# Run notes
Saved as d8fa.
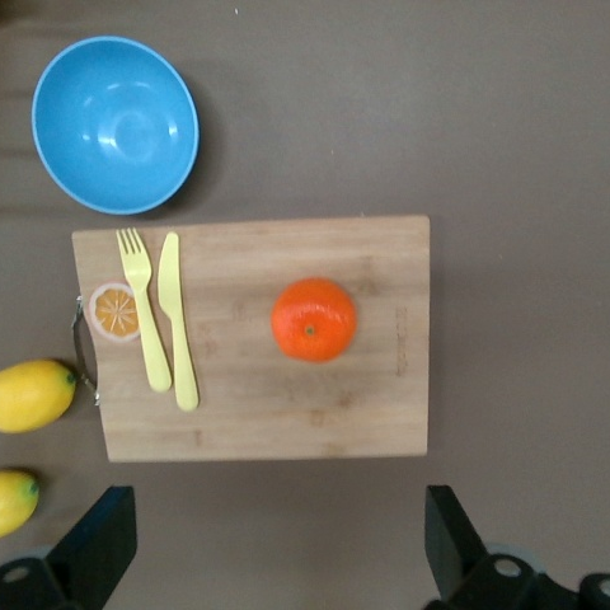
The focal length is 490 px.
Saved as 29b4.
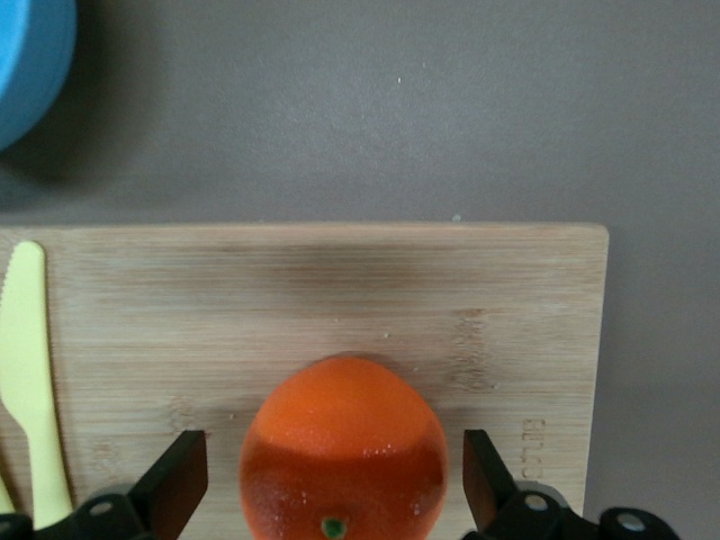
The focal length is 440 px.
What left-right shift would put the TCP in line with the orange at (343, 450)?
Right: 0.4 centimeters.
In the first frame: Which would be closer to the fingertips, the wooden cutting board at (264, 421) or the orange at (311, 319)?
The orange.
